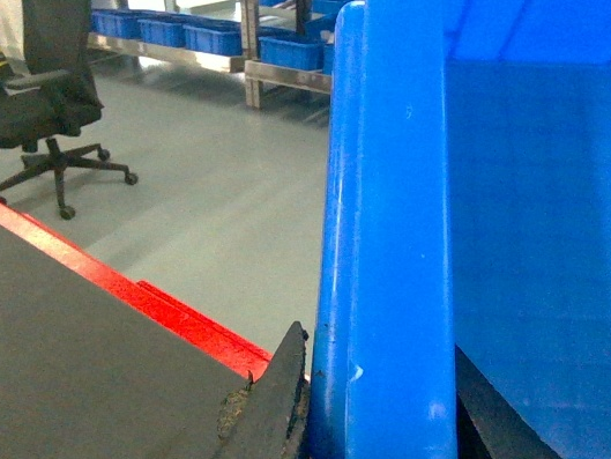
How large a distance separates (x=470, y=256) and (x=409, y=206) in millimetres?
183

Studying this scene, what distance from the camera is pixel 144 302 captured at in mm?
548

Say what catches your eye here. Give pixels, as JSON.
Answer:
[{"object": "black office chair", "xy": [37, 96]}]

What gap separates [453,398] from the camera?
73 mm

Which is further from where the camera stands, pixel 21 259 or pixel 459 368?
pixel 21 259

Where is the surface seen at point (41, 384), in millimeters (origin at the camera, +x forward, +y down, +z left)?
(460, 150, 255)

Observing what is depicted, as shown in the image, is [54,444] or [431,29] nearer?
[431,29]

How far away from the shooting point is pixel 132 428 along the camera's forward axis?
416mm

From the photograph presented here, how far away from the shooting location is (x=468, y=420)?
0.236 feet

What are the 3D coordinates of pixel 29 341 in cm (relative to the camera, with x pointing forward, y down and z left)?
(50.7, 11.9, 29.2)

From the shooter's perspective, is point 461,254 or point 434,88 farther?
point 461,254

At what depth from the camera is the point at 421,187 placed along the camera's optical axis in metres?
0.074

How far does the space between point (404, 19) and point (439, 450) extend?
0.073 metres

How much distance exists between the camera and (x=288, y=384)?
8.1cm

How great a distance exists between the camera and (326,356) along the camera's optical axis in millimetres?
77

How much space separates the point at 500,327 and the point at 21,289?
0.564 meters

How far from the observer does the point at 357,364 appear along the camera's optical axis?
0.069 m

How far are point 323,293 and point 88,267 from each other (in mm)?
594
